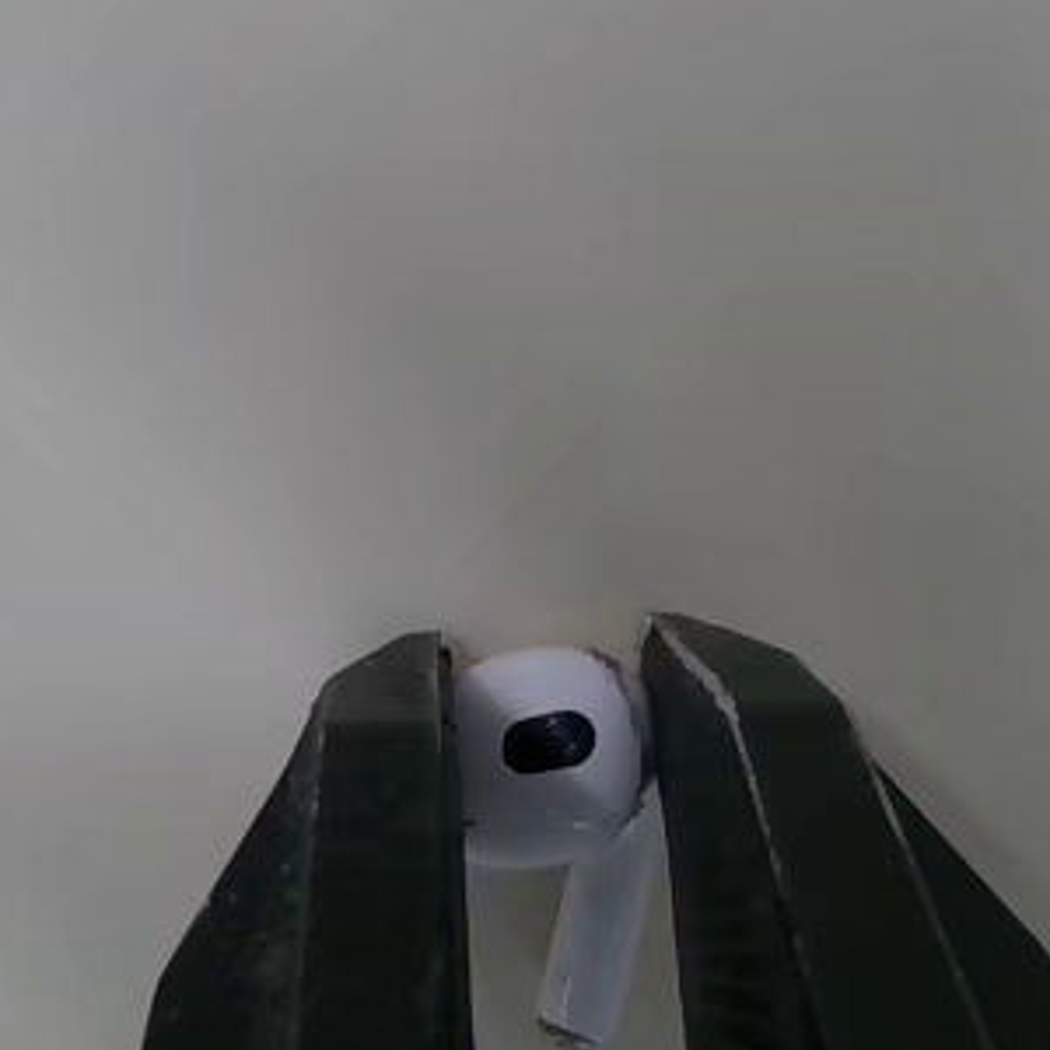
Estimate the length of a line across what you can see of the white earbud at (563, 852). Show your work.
Actual size ≈ 3.0 cm
Edge pixels: (547, 648), (580, 1049)
Size in the image = √((580 - 547)² + (1049 - 648)²) = 402 px
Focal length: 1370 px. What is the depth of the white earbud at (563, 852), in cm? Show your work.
Depth = focal length · actual size / size in the image = 1370 · 3.0 / 402 = 10.2 cm
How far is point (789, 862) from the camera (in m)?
0.07
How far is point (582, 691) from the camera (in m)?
0.10
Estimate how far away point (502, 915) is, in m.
0.10
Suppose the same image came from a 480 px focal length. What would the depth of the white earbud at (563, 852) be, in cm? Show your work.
Depth = focal length · actual size / size in the image = 480 · 3.0 / 402 = 3.6 cm
